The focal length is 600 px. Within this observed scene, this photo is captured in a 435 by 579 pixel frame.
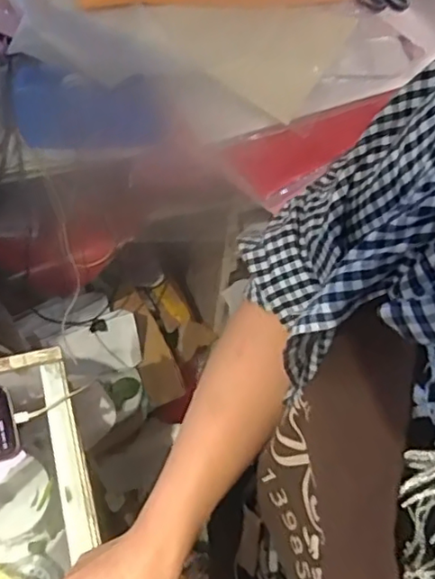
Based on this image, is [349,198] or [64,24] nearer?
[349,198]

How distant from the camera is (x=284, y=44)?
99.3cm

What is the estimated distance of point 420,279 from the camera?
26.3cm

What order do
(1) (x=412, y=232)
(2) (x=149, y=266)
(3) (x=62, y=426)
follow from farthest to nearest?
(2) (x=149, y=266) → (3) (x=62, y=426) → (1) (x=412, y=232)

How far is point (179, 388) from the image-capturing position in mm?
1198

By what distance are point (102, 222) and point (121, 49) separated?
273mm

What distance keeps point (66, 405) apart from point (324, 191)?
0.349 meters

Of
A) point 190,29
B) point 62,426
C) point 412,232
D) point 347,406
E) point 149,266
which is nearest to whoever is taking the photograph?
point 412,232

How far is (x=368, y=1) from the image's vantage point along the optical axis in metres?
1.063

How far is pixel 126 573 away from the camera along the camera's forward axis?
1.244 ft

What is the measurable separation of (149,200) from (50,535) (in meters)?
0.536

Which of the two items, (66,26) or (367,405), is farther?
(66,26)

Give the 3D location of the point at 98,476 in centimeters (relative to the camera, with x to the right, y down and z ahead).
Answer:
(-25.0, 38.6, 123.6)

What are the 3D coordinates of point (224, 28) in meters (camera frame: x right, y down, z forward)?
(0.009, -0.431, 0.973)

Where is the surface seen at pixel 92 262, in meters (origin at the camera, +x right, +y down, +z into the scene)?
(-0.212, -0.046, 0.982)

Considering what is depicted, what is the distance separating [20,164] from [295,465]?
663 mm

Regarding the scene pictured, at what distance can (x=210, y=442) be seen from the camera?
0.397m

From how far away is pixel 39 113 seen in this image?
0.836 metres

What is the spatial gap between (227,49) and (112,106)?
0.225 meters

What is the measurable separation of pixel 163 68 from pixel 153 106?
6.2cm

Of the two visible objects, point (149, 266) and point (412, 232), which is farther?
point (149, 266)

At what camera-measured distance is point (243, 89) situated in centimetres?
92.5

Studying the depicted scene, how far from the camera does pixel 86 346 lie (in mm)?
1105
